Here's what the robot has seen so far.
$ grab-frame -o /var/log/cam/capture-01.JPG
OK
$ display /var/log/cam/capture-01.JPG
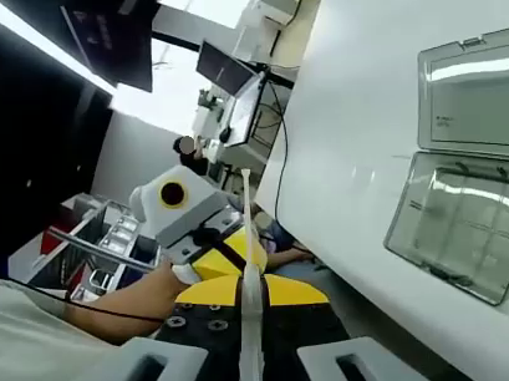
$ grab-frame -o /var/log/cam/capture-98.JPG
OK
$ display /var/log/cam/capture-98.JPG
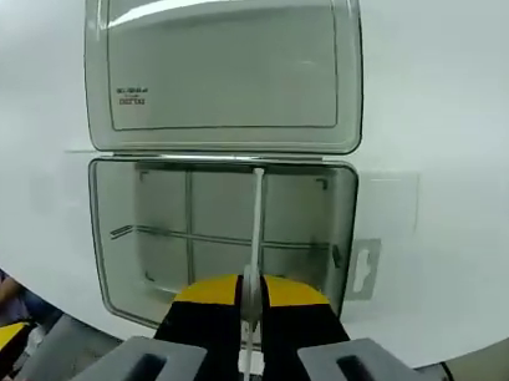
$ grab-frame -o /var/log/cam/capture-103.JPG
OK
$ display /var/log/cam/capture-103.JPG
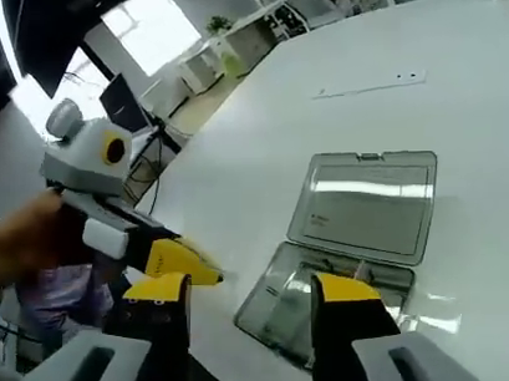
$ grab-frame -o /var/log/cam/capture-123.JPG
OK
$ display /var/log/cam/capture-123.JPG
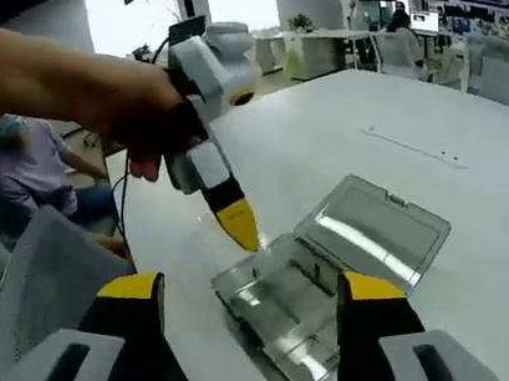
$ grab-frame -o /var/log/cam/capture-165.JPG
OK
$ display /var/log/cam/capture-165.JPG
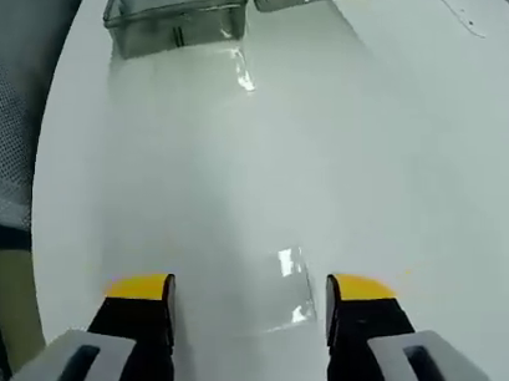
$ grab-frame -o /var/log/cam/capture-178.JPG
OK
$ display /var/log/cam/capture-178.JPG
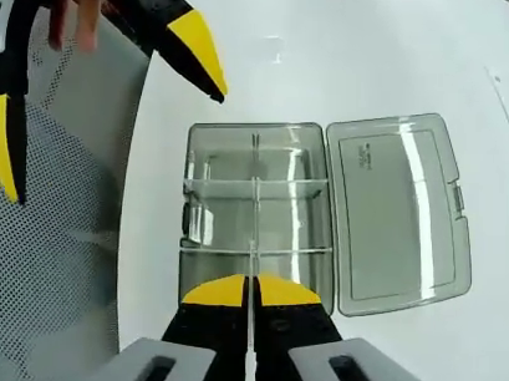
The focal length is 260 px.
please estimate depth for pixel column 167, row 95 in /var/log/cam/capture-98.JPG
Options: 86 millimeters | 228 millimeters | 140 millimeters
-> 140 millimeters
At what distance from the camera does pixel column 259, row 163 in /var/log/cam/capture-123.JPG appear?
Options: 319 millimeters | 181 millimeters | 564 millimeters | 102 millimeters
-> 564 millimeters
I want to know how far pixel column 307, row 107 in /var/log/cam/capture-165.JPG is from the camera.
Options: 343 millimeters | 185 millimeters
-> 185 millimeters
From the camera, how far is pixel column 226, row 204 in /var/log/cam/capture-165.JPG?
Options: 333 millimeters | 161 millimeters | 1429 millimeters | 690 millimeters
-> 161 millimeters
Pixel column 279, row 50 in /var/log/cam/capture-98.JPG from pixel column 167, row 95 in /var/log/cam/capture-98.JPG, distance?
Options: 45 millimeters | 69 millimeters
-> 69 millimeters
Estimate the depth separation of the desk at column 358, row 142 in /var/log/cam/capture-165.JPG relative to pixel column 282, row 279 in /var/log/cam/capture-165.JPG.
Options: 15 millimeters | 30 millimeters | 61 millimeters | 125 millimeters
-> 30 millimeters
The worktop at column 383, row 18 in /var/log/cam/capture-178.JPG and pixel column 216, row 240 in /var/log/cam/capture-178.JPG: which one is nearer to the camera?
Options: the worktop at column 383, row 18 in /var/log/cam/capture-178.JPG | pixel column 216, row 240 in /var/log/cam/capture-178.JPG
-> pixel column 216, row 240 in /var/log/cam/capture-178.JPG
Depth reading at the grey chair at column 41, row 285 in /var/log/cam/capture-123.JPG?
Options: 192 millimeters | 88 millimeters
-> 192 millimeters
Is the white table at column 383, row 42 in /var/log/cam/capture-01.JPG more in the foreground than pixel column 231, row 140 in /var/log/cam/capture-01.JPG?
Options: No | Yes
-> Yes
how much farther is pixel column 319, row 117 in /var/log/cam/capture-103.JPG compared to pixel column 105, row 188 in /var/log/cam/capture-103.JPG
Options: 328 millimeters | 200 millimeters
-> 328 millimeters
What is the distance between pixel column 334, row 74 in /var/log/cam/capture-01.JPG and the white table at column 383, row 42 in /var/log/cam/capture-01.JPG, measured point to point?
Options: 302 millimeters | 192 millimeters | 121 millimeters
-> 192 millimeters
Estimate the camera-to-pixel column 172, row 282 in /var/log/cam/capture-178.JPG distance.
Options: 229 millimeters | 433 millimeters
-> 229 millimeters
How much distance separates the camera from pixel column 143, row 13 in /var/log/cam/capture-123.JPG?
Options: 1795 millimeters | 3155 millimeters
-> 3155 millimeters
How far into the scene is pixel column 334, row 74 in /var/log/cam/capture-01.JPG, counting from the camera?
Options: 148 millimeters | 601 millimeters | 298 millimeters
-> 601 millimeters
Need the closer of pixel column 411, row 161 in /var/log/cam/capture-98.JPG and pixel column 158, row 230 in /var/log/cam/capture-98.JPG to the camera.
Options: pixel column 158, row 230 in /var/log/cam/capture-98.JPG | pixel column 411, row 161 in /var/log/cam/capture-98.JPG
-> pixel column 411, row 161 in /var/log/cam/capture-98.JPG
